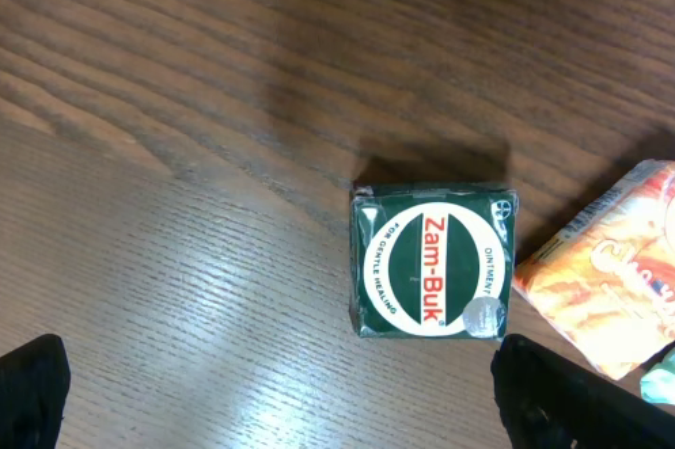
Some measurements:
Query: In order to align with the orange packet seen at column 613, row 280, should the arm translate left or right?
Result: Should be right.
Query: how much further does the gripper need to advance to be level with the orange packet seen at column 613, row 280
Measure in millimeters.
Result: 67 millimeters along the approach axis.
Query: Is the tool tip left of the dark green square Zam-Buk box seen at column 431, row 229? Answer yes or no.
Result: Yes
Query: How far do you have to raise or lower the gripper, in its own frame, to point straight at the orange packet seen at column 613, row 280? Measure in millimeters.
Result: Move the gripper 26 millimeters down.
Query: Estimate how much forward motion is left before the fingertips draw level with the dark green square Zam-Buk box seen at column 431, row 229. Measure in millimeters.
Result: 80 millimeters.
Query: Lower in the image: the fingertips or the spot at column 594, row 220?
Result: In the image, the fingertips appear lower than the spot at column 594, row 220.
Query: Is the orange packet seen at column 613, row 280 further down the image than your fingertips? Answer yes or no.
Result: No.
